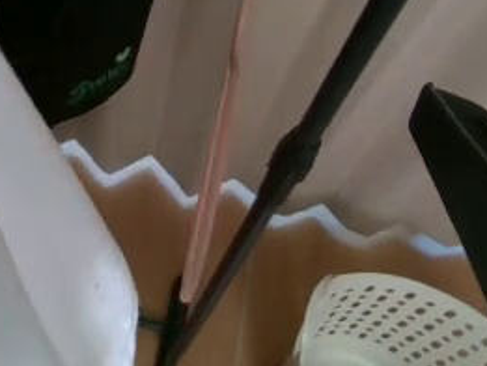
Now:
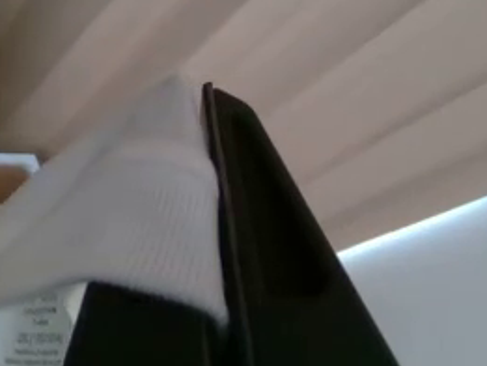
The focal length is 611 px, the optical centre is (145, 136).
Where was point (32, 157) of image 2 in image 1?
[322, 207]
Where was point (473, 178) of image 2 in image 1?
out of view
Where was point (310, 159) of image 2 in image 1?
out of view
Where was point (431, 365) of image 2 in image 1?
out of view
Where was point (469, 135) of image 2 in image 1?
out of view
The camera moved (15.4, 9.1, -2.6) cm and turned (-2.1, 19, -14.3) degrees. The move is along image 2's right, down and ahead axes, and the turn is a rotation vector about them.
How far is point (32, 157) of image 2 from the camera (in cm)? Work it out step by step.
Same point in image 1: (322, 207)
Lens distortion: small
Without the rotation = (322, 207) rotated by (2.1, -19, 14.3) degrees = (97, 198)
Shift in x = 97 − 32 = 65 px
Pixels from centre = 97 − 145 = -48 px
Depth = (focal length × move right − pixels from centre × move ahead) / shift = (611 × 15.4 − (-48) × (-2.6)) / 65 = (9409.4 − 124.8) / 65 = 9284.6 / 65 = 142.8 cm
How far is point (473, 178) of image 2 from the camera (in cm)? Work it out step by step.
Same point in image 1: out of view, so can't triangulate
Estimated depth ≈ 105.7 cm
